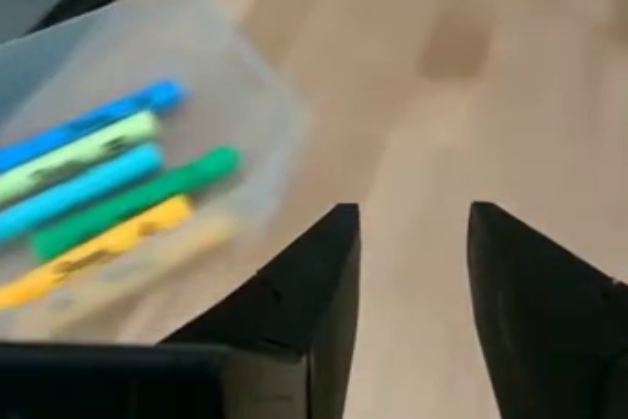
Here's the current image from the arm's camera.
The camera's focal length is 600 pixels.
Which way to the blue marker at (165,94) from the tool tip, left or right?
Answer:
left
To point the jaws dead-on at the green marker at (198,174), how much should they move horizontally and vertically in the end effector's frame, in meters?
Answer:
left by 0.099 meters / down by 0.090 meters
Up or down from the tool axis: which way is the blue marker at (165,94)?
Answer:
down
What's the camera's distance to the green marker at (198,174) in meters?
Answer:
0.352 meters
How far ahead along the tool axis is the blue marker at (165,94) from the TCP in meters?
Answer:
0.275 meters
